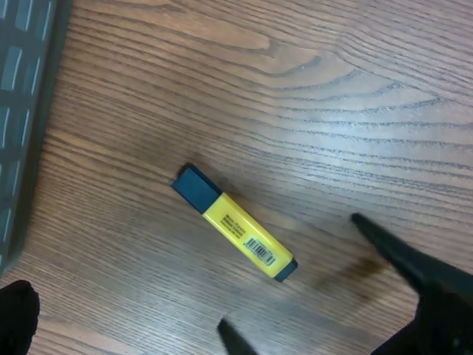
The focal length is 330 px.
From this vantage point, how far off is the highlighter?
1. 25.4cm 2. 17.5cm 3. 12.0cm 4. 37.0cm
1. 25.4cm

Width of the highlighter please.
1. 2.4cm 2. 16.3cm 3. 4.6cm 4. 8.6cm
1. 2.4cm

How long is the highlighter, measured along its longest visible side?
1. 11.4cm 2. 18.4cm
1. 11.4cm

